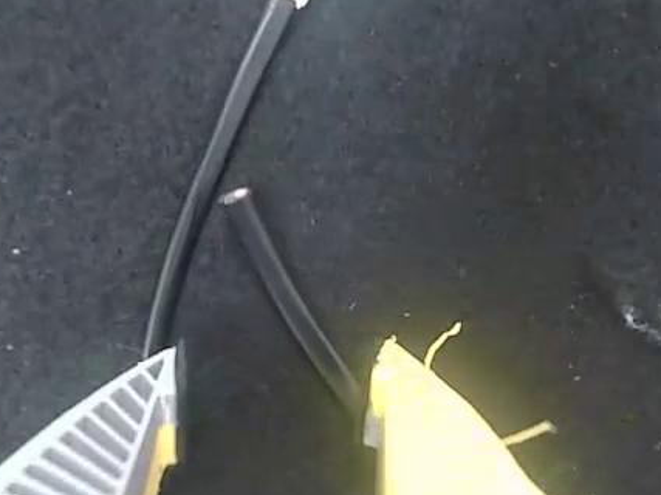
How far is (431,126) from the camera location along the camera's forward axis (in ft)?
0.464

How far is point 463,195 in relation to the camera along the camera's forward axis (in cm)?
14.4

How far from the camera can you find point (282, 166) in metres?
0.134

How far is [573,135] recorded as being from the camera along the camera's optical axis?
15.0 centimetres

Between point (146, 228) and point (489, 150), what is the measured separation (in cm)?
6.9

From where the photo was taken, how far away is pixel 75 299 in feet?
0.405

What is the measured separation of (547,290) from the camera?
14.9 cm

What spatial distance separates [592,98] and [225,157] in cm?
7.6

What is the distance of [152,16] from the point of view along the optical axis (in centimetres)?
12.6

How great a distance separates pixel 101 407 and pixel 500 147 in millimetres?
91

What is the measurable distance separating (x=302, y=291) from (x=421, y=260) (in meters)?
0.025

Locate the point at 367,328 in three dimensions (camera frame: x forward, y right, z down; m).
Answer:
(0.139, 0.007, 0.016)

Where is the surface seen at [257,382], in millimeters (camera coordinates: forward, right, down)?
(133, -14, 26)

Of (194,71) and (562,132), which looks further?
(562,132)

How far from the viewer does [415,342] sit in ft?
0.465

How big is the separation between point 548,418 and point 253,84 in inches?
3.54

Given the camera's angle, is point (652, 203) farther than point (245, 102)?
Yes

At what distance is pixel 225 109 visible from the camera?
129 mm

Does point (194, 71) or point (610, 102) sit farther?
point (610, 102)

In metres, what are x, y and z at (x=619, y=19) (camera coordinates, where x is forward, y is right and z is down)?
(0.152, 0.058, -0.046)

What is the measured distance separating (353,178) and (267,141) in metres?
0.018
